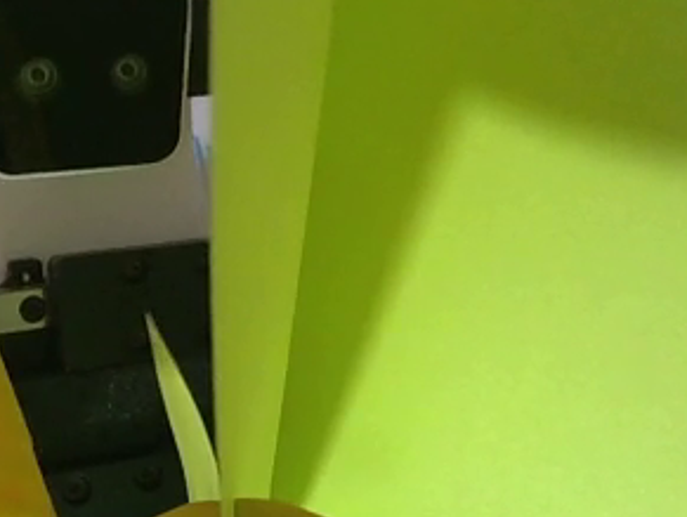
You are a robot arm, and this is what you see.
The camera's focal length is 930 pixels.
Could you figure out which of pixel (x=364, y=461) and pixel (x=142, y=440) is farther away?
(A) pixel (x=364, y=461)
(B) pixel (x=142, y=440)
B
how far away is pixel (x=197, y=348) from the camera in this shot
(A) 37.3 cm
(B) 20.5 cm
B
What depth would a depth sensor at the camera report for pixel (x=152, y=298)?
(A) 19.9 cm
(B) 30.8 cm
A
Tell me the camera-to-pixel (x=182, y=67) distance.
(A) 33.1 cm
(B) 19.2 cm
B
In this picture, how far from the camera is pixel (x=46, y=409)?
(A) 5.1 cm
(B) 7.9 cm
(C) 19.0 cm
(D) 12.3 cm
C
